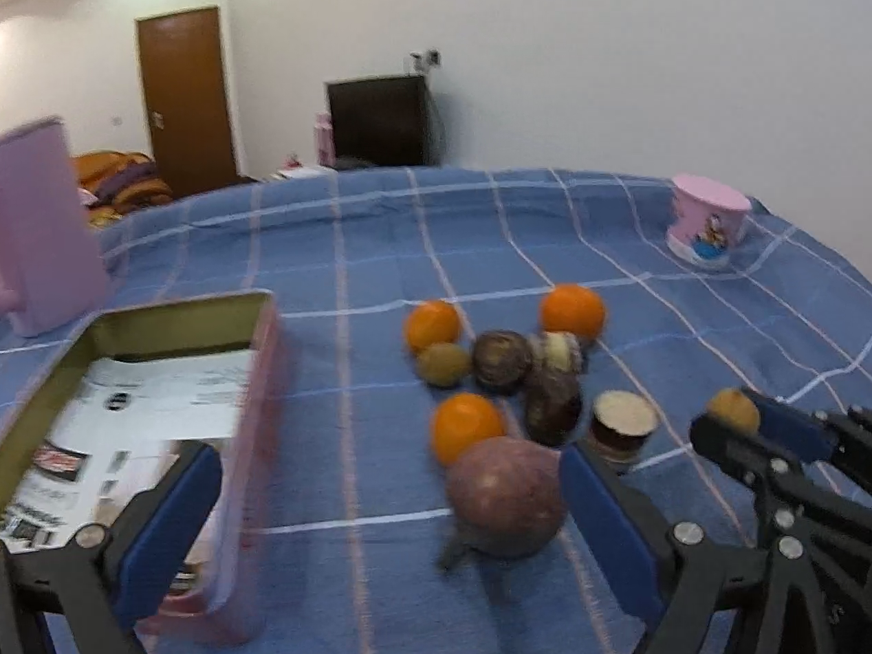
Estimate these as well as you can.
> Is the purple round fruit seen at (x=505, y=497) supposed to come closer to the camera or go farther from the camera to get to the pink cartoon cup?
farther
> Which direction, right or left, gets the purple round fruit seen at (x=505, y=497) over to the open pink tin box seen at (x=140, y=408)?
left
> If the pink cartoon cup stays put, which way does the open pink tin box seen at (x=140, y=408) go to reach it, right or left?
right
> To head to the pink cartoon cup, should the purple round fruit seen at (x=505, y=497) move down or up in the image?
up
> In the photo, is the kiwi further right or further left than the pink cartoon cup?
left
